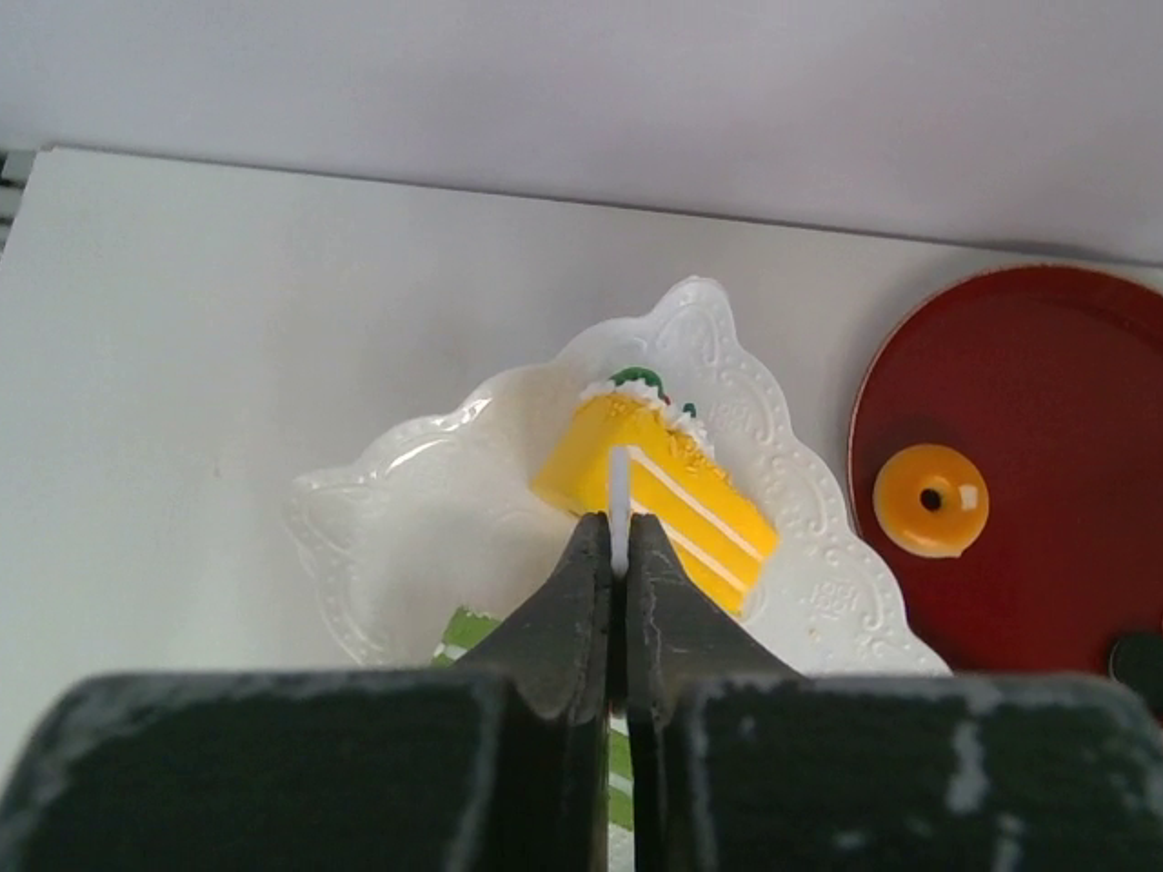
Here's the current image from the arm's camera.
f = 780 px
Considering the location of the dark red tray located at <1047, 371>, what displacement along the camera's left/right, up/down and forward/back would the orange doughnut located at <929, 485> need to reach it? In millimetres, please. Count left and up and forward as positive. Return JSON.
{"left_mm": -101, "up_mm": 74, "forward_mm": 53}
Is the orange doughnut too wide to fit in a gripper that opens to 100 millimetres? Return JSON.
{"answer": false}
